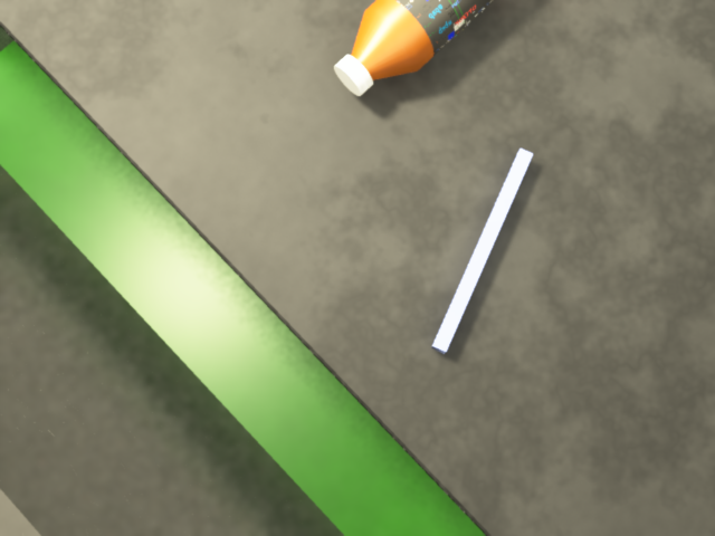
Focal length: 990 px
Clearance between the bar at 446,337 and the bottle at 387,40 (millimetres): 99 mm
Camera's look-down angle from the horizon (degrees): 79°
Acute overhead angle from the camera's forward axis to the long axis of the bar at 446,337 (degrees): 25°
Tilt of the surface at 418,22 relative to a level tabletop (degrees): 23°
